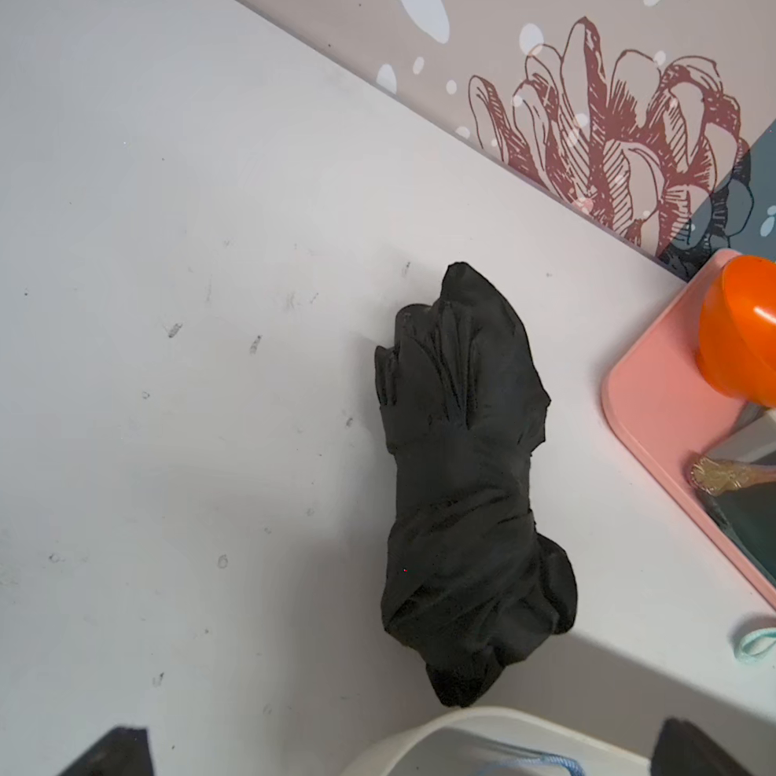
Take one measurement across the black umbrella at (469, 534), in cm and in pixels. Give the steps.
Real size ≈ 17.3 cm
Opposite edges: (436, 299), (491, 686)
Size in pixels = √((491 - 436)² + (686 - 299)²) = 391 px
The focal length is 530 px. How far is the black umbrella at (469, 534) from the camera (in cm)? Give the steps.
Depth = focal length · real size / size in pixels = 530 · 17.3 / 391 = 23.5 cm
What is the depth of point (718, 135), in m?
0.42
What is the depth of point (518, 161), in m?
0.47
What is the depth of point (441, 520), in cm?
21.5
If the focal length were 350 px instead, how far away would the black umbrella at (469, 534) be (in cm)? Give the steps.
Depth = focal length · real size / size in pixels = 350 · 17.3 / 391 = 15.5 cm
